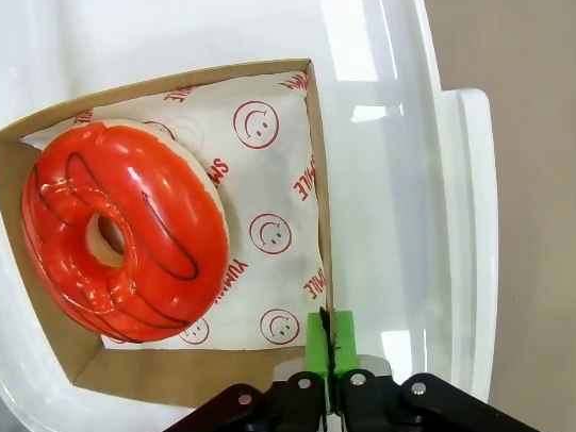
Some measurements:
Of the brown cardboard tray at pixel x=48, y=330 and the red glazed donut at pixel x=122, y=232, nearest the camera position is the red glazed donut.
The extra depth of the spot at x=12, y=364 over the spot at x=385, y=283 is 1.9 in.
The depth of the spot at x=105, y=315 is 5.4 in.
The distance from the camera to the spot at x=32, y=247 is 5.3 in.
distance from the red glazed donut at pixel x=122, y=232 to the spot at x=105, y=315 is roughly 1.4 in
